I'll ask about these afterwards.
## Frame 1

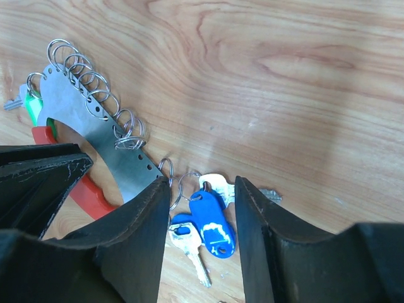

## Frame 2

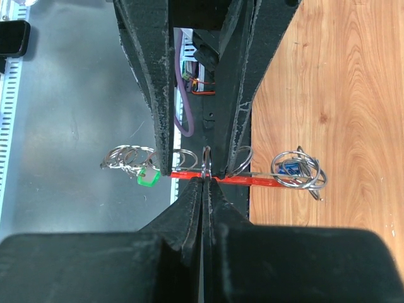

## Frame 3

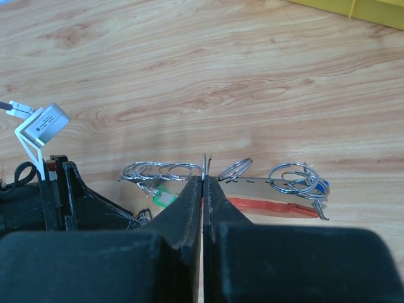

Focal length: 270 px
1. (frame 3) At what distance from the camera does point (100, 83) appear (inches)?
The depth is 18.2 in.
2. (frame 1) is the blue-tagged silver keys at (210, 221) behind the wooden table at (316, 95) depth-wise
yes
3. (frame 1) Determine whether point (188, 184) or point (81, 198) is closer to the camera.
Pretty sure it's point (188, 184).
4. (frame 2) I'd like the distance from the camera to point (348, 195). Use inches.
Estimated at 16.3 in.
